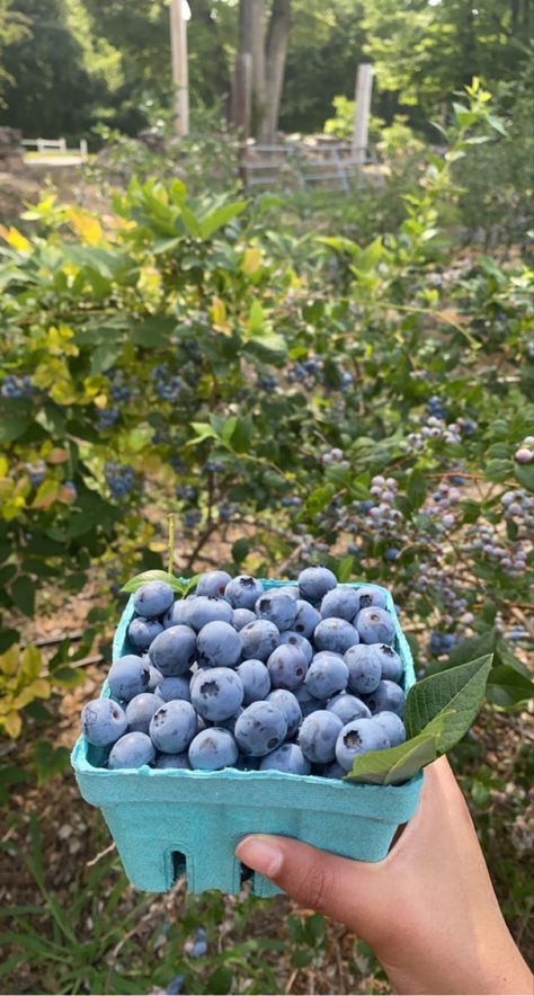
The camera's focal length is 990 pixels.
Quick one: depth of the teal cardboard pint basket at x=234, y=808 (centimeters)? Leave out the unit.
32.6
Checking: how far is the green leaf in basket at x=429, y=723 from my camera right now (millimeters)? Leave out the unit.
290
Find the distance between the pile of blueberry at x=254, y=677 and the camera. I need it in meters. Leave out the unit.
0.316
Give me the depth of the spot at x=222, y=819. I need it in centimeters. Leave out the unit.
33.2
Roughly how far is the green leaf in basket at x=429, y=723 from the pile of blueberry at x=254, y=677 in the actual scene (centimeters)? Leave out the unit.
5.9
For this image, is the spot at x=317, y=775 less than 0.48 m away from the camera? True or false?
True
